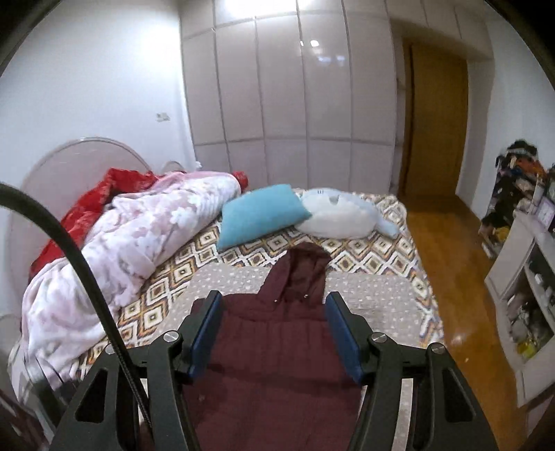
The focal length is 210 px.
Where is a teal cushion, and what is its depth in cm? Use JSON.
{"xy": [261, 212], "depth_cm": 93.7}
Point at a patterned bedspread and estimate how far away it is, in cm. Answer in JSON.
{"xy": [376, 254], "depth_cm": 83.4}
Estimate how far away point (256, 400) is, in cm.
39.2
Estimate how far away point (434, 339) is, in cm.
47.6
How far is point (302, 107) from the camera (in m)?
1.702
